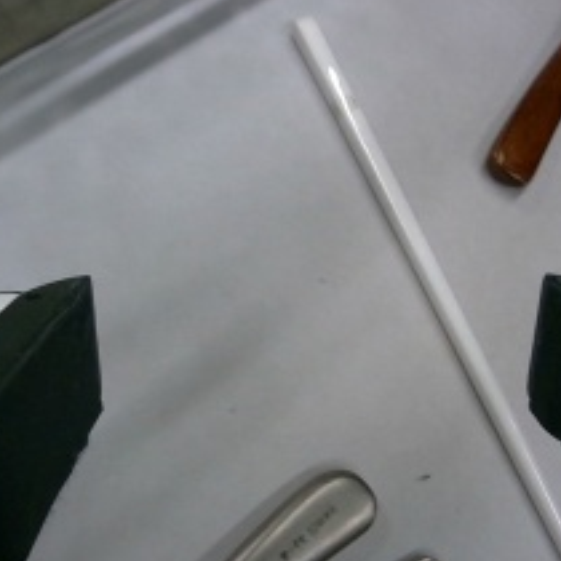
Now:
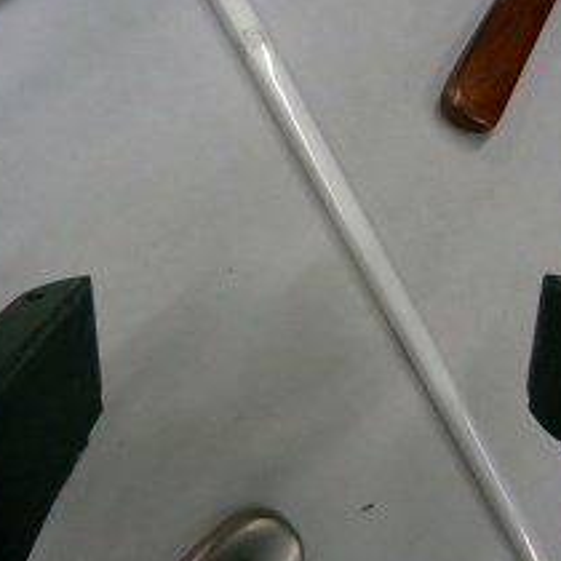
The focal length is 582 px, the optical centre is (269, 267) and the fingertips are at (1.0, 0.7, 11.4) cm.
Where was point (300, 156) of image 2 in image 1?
[378, 195]
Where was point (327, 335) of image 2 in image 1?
[396, 337]
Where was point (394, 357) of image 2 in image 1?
[449, 359]
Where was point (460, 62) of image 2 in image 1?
[503, 132]
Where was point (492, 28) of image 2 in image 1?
[527, 107]
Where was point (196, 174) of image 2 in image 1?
[297, 204]
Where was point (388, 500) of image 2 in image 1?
[441, 473]
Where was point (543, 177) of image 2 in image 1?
out of view
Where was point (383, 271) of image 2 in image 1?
[442, 289]
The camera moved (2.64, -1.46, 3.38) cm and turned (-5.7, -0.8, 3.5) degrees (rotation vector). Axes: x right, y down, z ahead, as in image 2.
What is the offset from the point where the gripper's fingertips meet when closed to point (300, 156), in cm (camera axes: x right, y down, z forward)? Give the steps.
Same point in image 1: (378, 195)
Lens distortion: small
Corrected for the turn = (378, 195) rotated by (5.7, 0.8, -3.5) degrees = (382, 128)
Disparity in x = 382 − 300 = 82 px
Pixels from centre = 382 − 269 = 113 px
Depth = (focal length × move right − pixels from centre × move ahead) ÷ disparity = (582 × 2.64 − 113 × 3.38) ÷ 82 = (1536.48 − 381.94) ÷ 82 = 1154.54 ÷ 82 = 14.1 cm
Right of the camera = (x − centre x) × depth ÷ focal length = (300 − 269) × 14.1 ÷ 582 = 0.8 cm
Down from the camera = (y − centre y) × depth ÷ focal length = (156 − 267) × 14.1 ÷ 582 = -2.7 cm
From the fingertips = (right, down, depth) − fingertips = (0.8, -2.7, 14.1) − (1.0, 0.7, 11.4) = (-0.2, -3.4, 2.7) cm
Would closing now pinch that exact spot? no
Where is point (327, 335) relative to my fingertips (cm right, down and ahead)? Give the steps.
Same point in image 1: (396, 337)
Lens distortion: small
Corrected for the turn = (396, 337) rotated by (5.7, 0.8, -3.5) degrees = (406, 271)
Disparity in x = 406 − 327 = 79 px
Pixels from centre = 406 − 269 = 137 px
Depth = (focal length × move right − pixels from centre × move ahead) ÷ disparity = (582 × 2.64 − 137 × 3.38) ÷ 79 = (1536.48 − 463.06) ÷ 79 = 1073.42 ÷ 79 = 13.6 cm
Right of the camera = (x − centre x) × depth ÷ focal length = (327 − 269) × 13.6 ÷ 582 = 1.4 cm
Down from the camera = (y − centre y) × depth ÷ focal length = (335 − 267) × 13.6 ÷ 582 = 1.6 cm
From the fingertips = (right, down, depth) − fingertips = (1.4, 1.6, 13.6) − (1.0, 0.7, 11.4) = (0.4, 0.9, 2.2) cm
Would closing now pinch that exact spot? no
